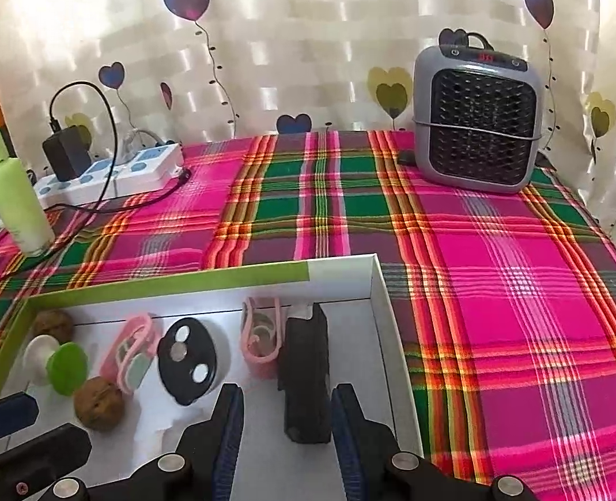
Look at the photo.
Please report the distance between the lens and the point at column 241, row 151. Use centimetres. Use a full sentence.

Looking through the camera, the point at column 241, row 151 is about 41.7 cm away.

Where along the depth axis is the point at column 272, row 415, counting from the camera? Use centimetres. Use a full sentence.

From the viewpoint of this photo, the point at column 272, row 415 is 15.9 cm away.

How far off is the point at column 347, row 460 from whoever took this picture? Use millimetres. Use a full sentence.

From where the picture was taken, the point at column 347, row 460 is about 83 mm away.

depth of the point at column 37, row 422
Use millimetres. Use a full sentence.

The depth of the point at column 37, row 422 is 156 mm.

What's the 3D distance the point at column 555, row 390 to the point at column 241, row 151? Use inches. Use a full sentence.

Taking depth into account, the point at column 555, row 390 and the point at column 241, row 151 are 15.5 in apart.

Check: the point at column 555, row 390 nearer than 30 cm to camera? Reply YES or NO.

YES

